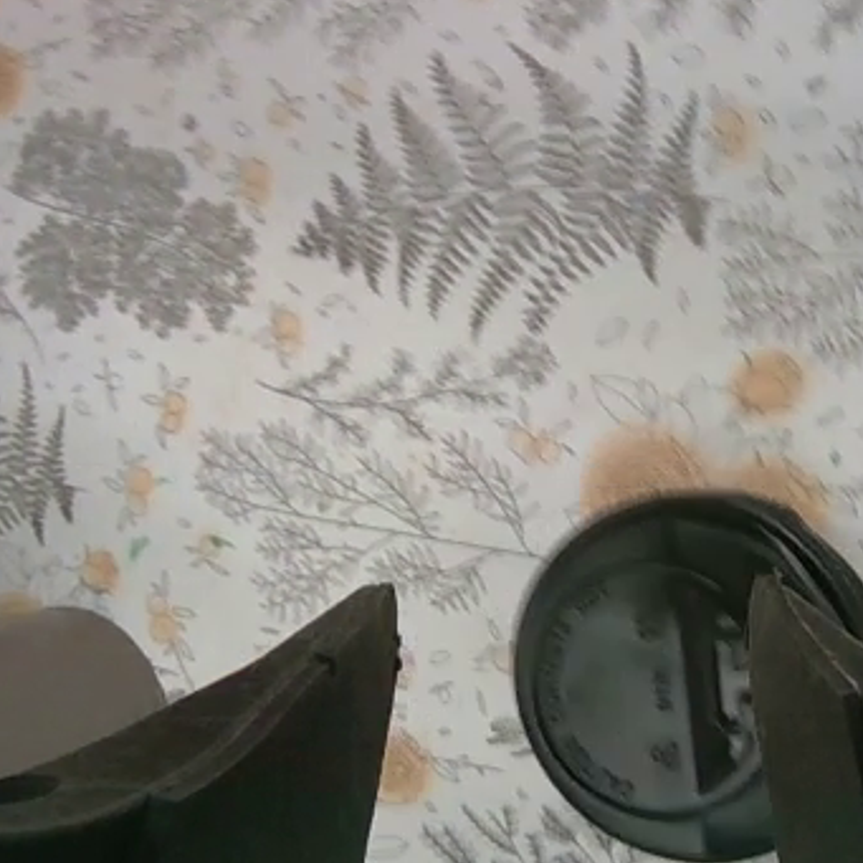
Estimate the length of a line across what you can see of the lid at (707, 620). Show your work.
True size ≈ 8.6 cm
Edge pixels: (592, 821), (773, 507)
Size in pixels = √((773 - 592)² + (821 - 507)²) = 362 px
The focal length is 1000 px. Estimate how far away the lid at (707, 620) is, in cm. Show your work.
Depth = focal length × true size / size in pixels = 1000 × 8.6 / 362 = 23.8 cm
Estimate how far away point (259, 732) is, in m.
0.089
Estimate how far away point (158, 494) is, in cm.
40.1
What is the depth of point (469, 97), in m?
0.347
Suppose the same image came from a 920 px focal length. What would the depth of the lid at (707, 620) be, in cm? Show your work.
Depth = focal length × true size / size in pixels = 920 × 8.6 / 362 = 21.9 cm
